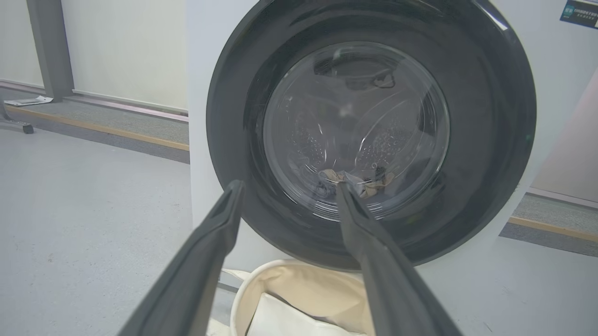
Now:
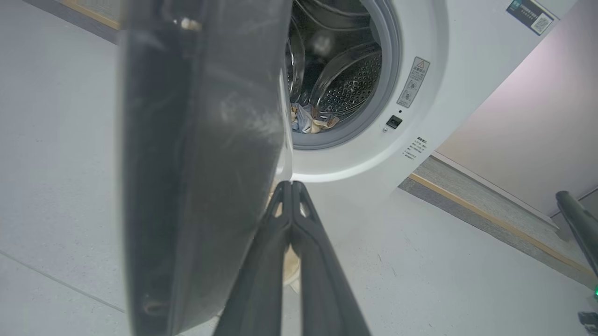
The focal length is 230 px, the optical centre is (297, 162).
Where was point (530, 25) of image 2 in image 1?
[592, 25]
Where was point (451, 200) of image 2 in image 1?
[535, 229]
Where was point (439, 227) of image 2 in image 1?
[538, 267]
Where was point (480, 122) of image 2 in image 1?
hidden
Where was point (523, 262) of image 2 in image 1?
out of view
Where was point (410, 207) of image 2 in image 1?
[493, 250]
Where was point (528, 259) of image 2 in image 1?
out of view
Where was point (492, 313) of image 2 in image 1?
out of view
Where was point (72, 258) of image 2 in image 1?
out of view
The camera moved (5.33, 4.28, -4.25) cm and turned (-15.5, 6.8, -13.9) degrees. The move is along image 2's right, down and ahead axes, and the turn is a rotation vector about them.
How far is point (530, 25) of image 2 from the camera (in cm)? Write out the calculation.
Match in image 1: (592, 25)
Lens distortion: too large to triangulate
Depth ≈ 29.7 cm
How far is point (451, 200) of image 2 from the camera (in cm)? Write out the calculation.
Match in image 1: (535, 229)
Lens distortion: too large to triangulate
Depth ≈ 120.9 cm
